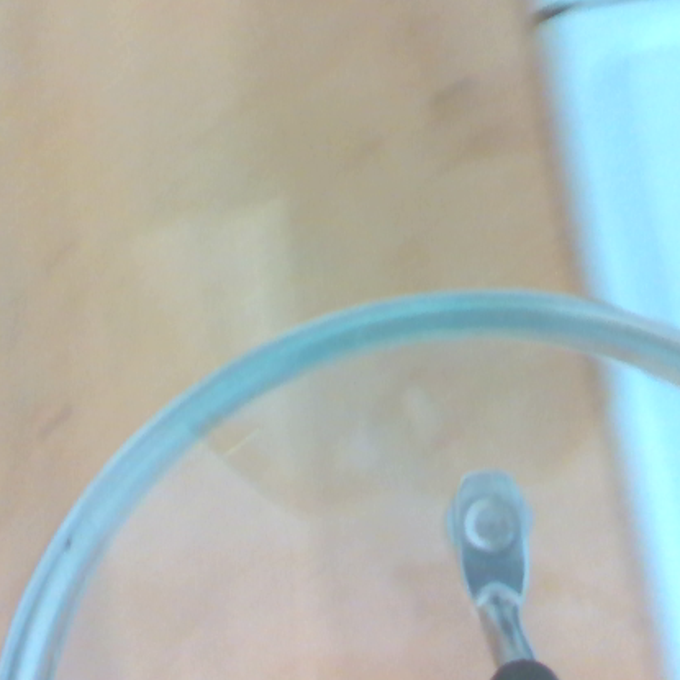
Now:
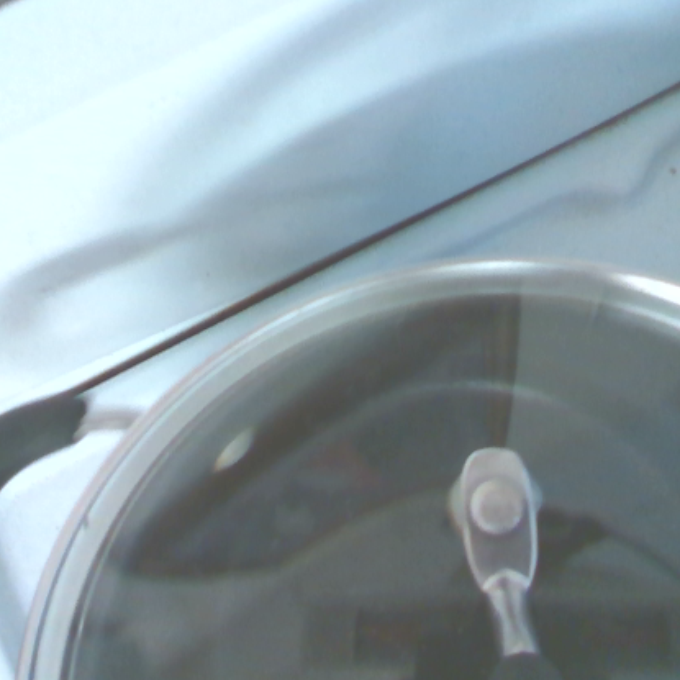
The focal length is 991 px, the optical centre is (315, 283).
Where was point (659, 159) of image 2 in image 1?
out of view
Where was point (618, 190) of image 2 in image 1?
out of view
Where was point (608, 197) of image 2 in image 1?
out of view
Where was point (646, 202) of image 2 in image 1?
out of view
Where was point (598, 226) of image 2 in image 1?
out of view
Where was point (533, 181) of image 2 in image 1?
out of view
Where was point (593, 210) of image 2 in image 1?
out of view
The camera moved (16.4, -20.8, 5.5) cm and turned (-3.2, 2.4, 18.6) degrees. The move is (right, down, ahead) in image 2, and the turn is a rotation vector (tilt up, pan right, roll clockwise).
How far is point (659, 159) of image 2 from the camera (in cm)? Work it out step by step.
Same point in image 1: out of view, so can't triangulate
Depth by eye ≈ 32.4 cm
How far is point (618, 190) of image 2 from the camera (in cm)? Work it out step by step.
Same point in image 1: out of view, so can't triangulate
Depth by eye ≈ 32.3 cm
